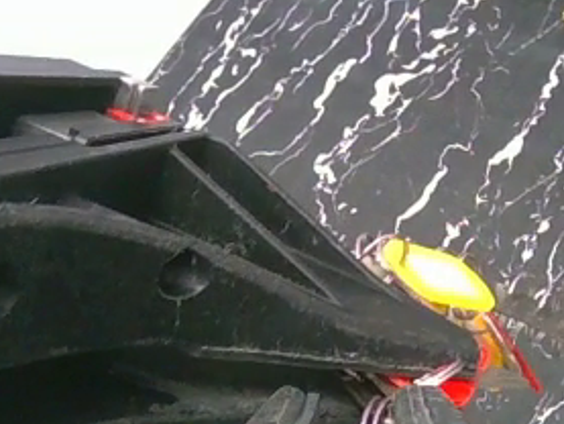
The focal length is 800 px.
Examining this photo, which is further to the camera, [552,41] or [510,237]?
[552,41]

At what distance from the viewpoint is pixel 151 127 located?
16.5 centimetres

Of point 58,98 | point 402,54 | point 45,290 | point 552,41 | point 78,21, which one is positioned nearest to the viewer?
point 45,290

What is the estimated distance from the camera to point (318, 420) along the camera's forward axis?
140 mm

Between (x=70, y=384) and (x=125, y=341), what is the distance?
17mm

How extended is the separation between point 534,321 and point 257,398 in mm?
362

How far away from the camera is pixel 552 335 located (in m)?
0.462

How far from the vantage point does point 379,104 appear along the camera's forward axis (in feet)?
2.067

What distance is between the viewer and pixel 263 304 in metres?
0.138

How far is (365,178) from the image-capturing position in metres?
0.599

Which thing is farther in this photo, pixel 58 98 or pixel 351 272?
pixel 351 272

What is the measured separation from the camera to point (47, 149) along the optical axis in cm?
13.1

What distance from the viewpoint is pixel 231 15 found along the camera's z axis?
2.572 feet

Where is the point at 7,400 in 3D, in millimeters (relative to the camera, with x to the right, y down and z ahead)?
(-42, 29, 125)

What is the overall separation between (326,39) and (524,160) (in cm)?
23.3

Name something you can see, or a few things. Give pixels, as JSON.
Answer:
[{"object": "keys", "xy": [438, 290]}]

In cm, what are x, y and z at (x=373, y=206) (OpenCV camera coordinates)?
(6.7, -0.3, 58.1)

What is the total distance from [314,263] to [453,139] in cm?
42.3
